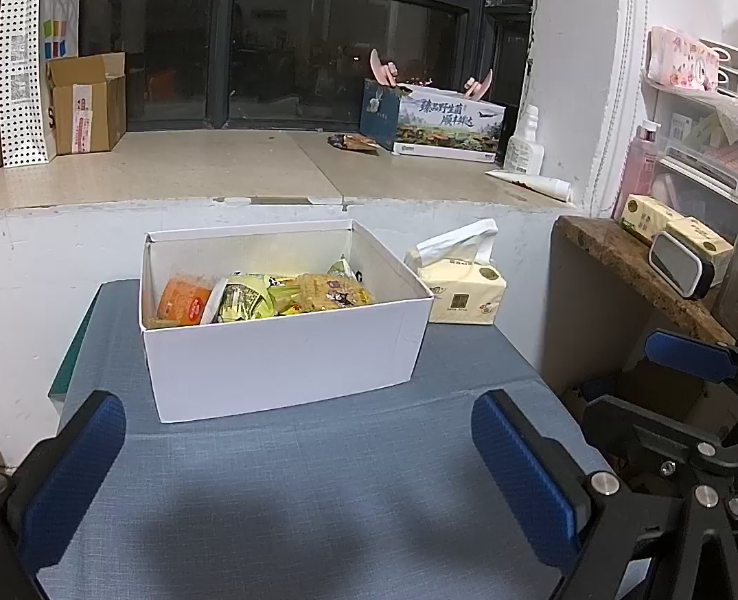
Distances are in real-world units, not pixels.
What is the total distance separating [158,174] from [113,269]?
0.619ft

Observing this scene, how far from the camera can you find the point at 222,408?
38.8cm

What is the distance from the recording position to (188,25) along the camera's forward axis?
824mm

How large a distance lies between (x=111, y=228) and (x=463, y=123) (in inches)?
32.05

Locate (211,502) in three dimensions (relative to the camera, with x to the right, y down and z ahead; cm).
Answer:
(-12.8, 17.8, 31.6)

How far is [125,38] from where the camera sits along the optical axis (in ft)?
2.562

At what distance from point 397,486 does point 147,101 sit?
1046 mm

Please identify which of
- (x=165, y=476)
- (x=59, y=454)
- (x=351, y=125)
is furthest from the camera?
(x=351, y=125)

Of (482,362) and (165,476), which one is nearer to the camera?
(165,476)

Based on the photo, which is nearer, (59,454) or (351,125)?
(59,454)

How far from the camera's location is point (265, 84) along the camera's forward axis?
0.986m

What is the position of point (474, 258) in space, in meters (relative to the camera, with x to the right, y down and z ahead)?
(0.154, -0.058, 0.603)

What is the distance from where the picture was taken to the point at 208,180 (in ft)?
2.054

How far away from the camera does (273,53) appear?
946mm

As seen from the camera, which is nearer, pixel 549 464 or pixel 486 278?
pixel 549 464

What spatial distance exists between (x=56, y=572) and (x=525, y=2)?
4.608 ft

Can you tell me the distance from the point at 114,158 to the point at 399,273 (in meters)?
0.605

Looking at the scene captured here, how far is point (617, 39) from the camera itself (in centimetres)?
63.2

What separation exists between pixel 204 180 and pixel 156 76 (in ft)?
1.711

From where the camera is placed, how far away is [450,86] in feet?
3.782

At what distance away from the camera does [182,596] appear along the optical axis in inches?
9.35

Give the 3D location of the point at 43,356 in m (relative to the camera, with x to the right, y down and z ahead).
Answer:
(-0.571, 0.114, 0.585)

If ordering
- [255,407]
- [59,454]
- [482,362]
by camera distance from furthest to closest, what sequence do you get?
1. [482,362]
2. [255,407]
3. [59,454]
